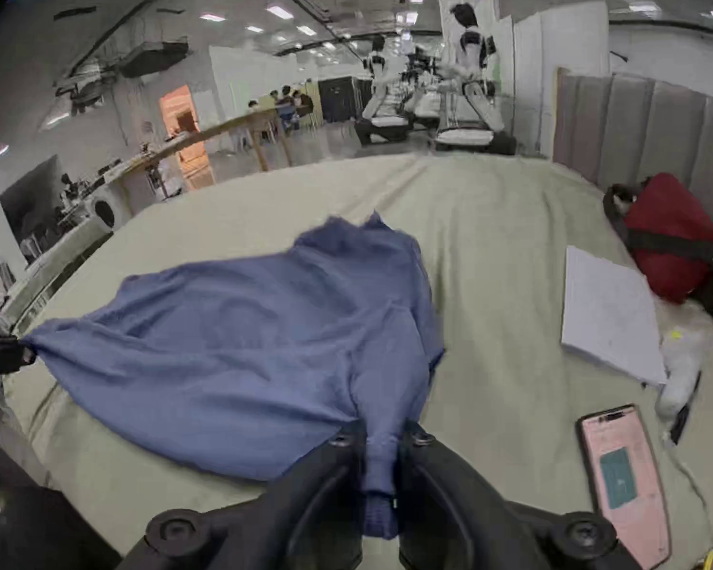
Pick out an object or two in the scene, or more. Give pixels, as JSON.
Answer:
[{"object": "phone", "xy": [626, 484]}]

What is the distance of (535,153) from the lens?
245.9cm

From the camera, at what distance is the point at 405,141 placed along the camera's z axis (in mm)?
3441

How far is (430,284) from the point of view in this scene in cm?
32.7

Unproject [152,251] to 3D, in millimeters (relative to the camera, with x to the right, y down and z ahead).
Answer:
(-581, -107, 638)

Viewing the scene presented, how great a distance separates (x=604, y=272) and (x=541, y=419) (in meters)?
0.27

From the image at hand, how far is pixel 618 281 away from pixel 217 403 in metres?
0.52

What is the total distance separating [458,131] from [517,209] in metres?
2.03

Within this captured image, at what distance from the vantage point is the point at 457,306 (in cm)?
29.2

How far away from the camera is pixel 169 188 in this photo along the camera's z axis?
3.43m

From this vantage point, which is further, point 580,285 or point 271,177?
point 271,177

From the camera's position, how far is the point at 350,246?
367 millimetres

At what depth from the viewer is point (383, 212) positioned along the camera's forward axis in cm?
51.2

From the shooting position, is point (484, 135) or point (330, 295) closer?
point (330, 295)

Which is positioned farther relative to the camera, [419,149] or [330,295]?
[419,149]

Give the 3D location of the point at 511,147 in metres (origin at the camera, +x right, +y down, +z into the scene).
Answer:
(1.283, -1.209, 1.886)

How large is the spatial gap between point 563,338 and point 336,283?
261 mm

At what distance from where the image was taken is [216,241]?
565 mm
